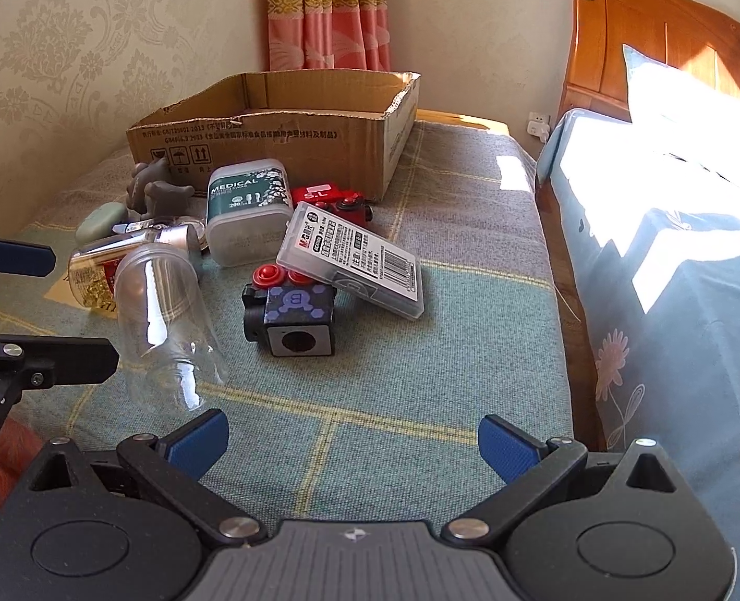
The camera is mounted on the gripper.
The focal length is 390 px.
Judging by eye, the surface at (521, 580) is 4.1 centimeters from the camera.
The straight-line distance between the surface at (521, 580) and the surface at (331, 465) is 13.4 centimeters.
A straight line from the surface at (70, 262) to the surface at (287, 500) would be 21.2 centimeters long.
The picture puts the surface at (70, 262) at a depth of 20.7 centimeters.
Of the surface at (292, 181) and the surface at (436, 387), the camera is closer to the surface at (436, 387).
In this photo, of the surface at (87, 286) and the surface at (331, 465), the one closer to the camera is the surface at (331, 465).
